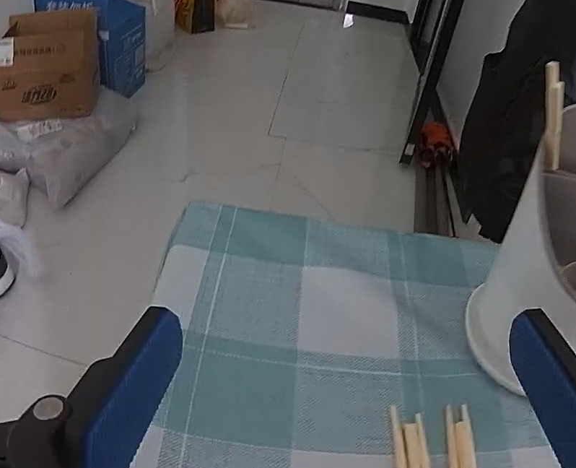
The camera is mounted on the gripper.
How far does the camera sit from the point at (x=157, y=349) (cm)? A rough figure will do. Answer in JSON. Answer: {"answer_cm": 10}
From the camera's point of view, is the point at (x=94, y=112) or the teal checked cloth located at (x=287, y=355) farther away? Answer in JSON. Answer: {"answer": "point at (x=94, y=112)"}
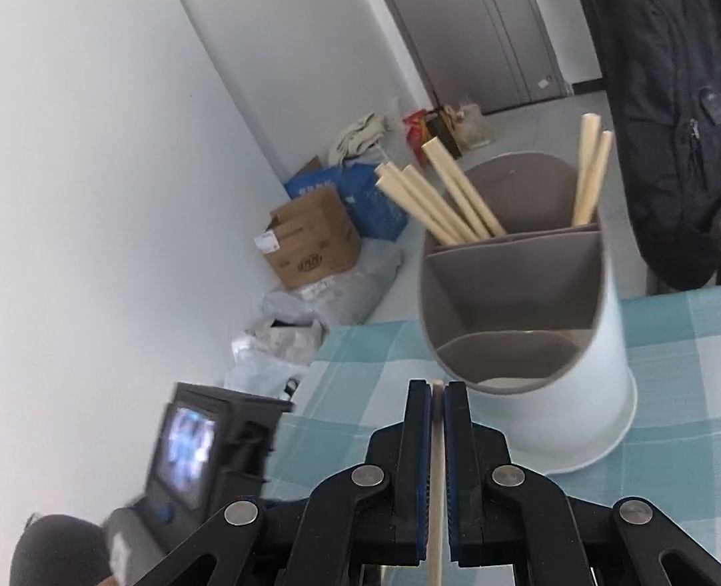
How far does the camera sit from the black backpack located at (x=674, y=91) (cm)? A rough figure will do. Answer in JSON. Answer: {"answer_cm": 27}
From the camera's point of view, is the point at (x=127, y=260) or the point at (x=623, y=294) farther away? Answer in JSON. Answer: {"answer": "point at (x=127, y=260)"}
